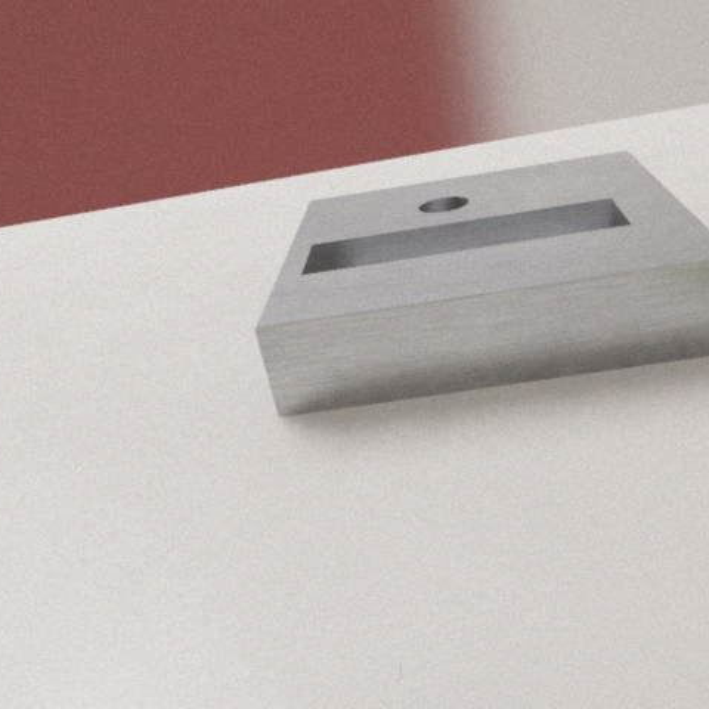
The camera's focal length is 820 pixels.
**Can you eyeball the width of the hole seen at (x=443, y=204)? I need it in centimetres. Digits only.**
2.0

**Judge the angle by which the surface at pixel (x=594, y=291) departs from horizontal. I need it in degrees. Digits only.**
90

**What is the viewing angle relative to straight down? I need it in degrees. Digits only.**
65

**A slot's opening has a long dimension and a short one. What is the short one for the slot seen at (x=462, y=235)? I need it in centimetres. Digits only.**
3.1

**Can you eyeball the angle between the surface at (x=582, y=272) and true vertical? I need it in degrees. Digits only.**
88

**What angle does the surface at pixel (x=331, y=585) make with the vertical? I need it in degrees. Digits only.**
90

